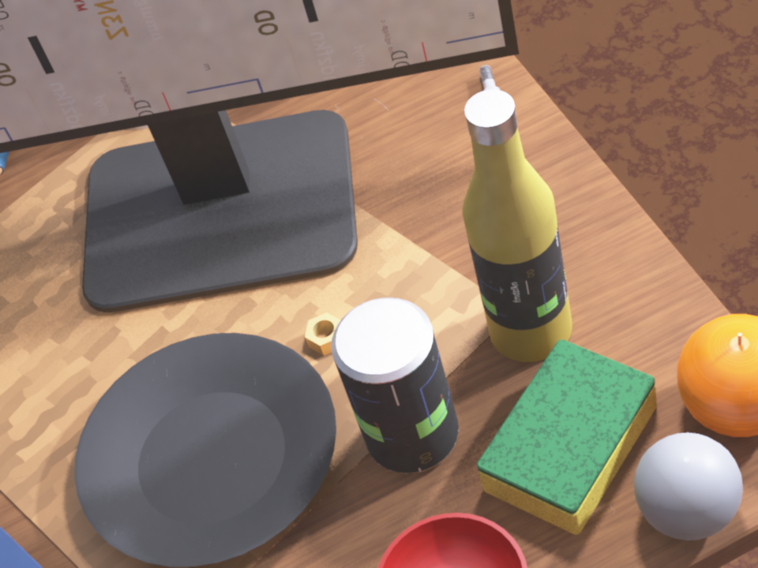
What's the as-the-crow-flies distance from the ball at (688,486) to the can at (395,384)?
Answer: ~189 millimetres
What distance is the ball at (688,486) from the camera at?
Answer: ~914 millimetres
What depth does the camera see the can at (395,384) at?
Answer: ~938 millimetres
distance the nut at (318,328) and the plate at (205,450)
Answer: ~124 millimetres
